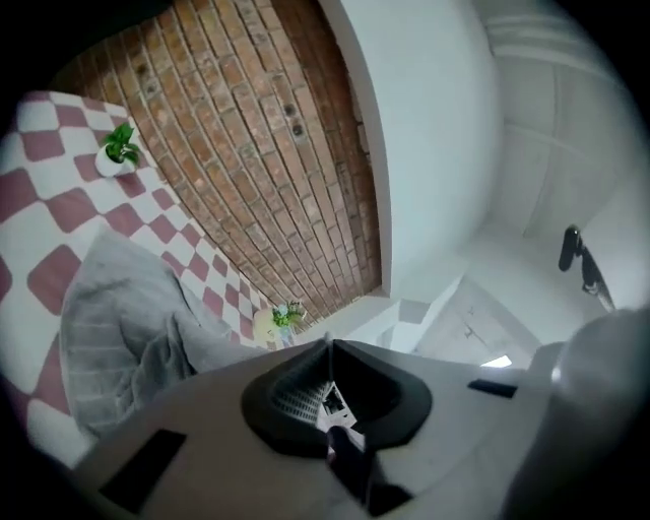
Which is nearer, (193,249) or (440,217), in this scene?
(193,249)

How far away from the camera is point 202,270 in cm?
36.0

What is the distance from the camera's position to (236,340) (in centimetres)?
35.0

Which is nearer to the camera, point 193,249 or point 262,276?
point 193,249

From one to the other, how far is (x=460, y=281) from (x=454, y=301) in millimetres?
1705

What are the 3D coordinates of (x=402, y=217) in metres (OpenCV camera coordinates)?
(0.339, -0.207, 0.648)

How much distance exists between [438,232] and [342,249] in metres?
0.67

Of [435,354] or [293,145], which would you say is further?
[435,354]

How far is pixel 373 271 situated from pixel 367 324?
37.2 centimetres

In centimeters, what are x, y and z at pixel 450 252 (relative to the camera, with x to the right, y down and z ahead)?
(107.2, -9.4, 114.3)

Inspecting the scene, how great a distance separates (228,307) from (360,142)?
2.448 feet

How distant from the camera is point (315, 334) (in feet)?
3.41

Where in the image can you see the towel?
(128, 320)

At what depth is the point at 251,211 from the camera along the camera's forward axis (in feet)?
1.64

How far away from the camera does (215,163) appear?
0.36 metres

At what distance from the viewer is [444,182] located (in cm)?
64.0

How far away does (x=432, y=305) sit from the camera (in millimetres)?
945

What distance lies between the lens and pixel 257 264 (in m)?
0.63
